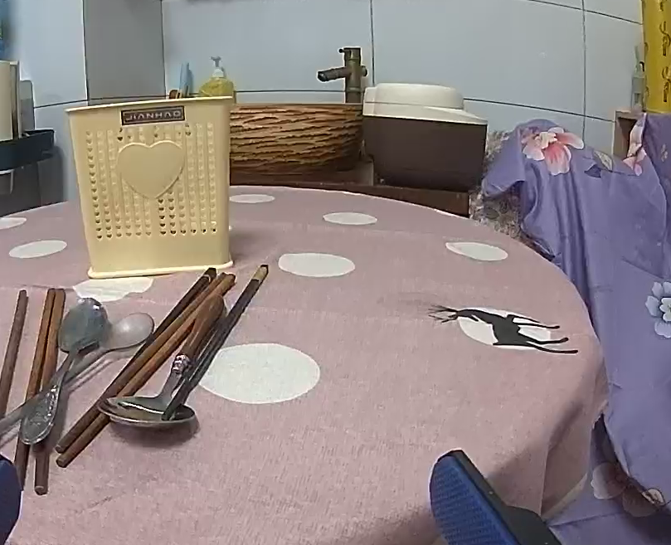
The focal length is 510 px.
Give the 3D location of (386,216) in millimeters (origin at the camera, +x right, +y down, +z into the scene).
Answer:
(68, -74, 678)

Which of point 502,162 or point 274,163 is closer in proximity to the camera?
point 502,162

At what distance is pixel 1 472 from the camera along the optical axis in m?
0.084

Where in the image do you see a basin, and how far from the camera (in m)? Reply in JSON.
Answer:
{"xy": [294, 138], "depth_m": 0.955}

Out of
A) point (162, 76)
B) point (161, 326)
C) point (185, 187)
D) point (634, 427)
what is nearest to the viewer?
point (161, 326)

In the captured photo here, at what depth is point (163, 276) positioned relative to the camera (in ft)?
1.410

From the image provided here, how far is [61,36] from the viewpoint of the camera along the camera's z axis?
3.083 ft

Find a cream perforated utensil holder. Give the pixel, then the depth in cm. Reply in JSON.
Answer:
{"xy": [150, 189], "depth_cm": 40.9}

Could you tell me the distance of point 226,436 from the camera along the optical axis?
22.7 cm

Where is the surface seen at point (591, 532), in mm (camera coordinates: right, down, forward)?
(454, 410, 697)

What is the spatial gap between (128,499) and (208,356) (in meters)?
0.122

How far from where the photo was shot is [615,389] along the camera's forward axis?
0.751 meters

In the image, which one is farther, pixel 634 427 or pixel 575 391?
pixel 634 427

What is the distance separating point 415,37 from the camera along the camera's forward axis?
4.072 ft

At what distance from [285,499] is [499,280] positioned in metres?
0.328

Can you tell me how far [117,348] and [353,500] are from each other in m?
0.186

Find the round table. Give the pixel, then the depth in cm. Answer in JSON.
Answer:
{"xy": [306, 507], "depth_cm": 18.7}

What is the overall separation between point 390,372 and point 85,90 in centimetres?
100.5

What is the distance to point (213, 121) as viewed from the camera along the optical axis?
40.5cm

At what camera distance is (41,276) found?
419 millimetres
